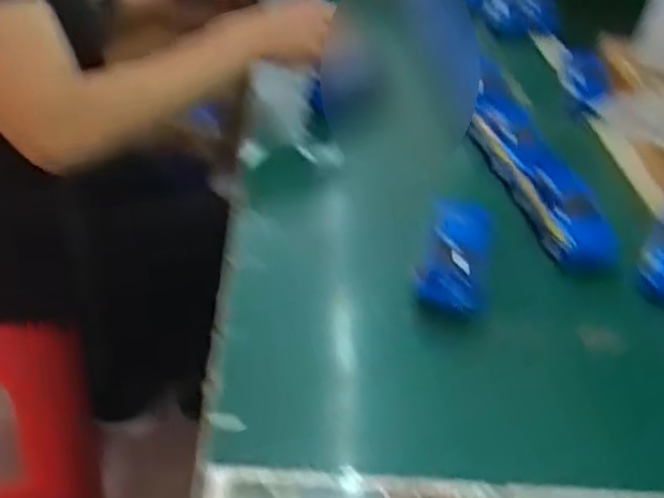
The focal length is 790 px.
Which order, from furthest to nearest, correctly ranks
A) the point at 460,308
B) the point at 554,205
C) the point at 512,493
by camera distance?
the point at 554,205, the point at 460,308, the point at 512,493

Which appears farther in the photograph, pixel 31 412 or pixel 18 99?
pixel 31 412

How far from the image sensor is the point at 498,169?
0.760 m

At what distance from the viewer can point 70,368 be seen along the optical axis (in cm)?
105.8

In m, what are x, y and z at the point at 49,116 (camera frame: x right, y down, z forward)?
(-0.272, -0.128, 0.770)

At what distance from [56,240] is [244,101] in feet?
0.919

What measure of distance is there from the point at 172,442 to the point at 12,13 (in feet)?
2.385

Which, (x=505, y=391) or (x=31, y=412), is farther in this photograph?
(x=31, y=412)

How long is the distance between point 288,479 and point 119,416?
2.462ft

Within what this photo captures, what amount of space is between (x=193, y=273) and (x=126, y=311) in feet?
0.357

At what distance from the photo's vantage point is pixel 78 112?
0.766 metres

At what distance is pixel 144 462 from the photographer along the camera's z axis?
118.8cm

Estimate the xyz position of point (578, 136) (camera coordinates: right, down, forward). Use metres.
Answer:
(0.276, -0.125, 0.886)

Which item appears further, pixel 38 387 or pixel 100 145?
pixel 38 387

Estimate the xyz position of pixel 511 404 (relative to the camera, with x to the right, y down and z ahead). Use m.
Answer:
(0.180, 0.155, 0.795)

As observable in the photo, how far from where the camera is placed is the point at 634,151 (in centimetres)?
76.6

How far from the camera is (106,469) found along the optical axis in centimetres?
118.7

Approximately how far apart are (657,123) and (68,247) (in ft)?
2.189

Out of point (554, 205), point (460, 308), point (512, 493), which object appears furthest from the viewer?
point (554, 205)

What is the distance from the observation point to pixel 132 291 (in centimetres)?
100.8

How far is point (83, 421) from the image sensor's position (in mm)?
1134

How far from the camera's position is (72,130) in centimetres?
79.1

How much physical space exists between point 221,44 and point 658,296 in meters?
0.443
